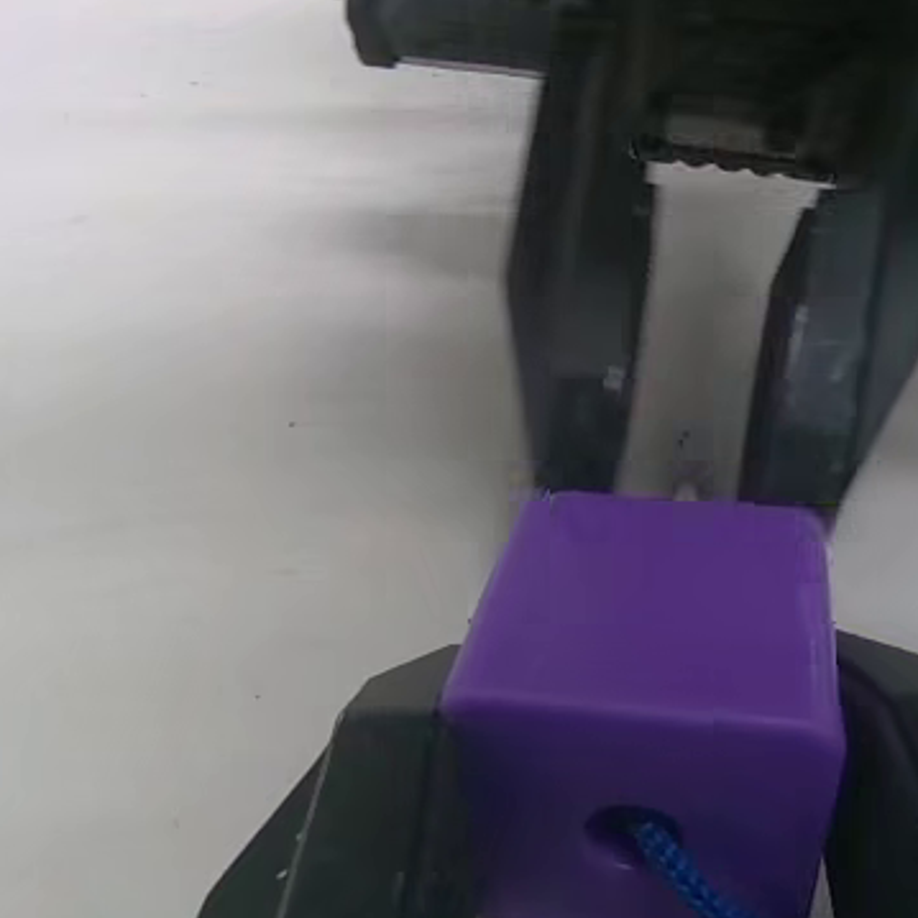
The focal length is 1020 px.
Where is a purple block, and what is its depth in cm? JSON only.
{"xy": [643, 666], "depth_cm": 7.6}
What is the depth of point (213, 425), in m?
0.14
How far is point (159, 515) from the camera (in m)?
0.13
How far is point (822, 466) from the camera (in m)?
0.11
